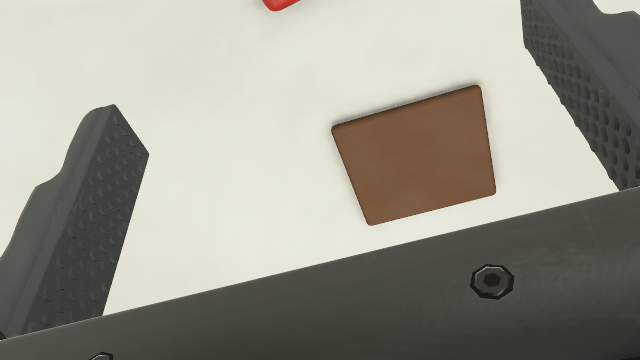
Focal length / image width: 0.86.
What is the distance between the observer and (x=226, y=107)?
35.7cm

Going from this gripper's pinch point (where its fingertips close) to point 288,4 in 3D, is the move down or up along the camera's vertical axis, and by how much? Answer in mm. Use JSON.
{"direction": "up", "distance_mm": 66}

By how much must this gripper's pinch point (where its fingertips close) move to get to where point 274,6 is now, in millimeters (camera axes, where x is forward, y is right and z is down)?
(147, -23, -65)

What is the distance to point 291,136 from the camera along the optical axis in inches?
14.76

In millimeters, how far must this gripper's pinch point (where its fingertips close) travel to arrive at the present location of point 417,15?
190

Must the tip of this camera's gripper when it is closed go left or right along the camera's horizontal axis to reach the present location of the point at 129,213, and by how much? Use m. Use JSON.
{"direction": "left", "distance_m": 0.049}

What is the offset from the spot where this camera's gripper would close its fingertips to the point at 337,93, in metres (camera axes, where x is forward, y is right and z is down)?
(0.202, 0.013, -0.026)

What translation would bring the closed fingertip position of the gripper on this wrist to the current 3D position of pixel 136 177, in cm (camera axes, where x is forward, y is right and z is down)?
(0.4, -5.0, 2.8)

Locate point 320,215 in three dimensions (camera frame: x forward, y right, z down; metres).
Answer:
(0.427, 0.000, 0.027)

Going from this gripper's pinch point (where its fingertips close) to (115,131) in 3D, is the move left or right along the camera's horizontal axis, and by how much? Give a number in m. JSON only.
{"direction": "left", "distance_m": 0.054}

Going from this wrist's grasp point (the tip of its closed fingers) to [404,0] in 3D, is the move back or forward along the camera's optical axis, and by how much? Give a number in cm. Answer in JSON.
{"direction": "forward", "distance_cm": 16.2}

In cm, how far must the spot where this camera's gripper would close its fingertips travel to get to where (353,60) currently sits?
19.3

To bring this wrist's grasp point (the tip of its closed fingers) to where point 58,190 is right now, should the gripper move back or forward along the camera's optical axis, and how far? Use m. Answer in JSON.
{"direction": "back", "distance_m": 0.023}

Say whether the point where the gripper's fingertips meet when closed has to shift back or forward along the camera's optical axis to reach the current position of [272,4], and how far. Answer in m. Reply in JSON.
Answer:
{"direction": "forward", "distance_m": 0.146}

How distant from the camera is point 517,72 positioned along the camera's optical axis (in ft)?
1.15

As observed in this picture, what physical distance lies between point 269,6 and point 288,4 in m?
0.01

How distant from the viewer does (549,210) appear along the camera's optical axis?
67 millimetres

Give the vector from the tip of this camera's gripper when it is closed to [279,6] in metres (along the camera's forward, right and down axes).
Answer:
(0.148, -0.020, -0.065)
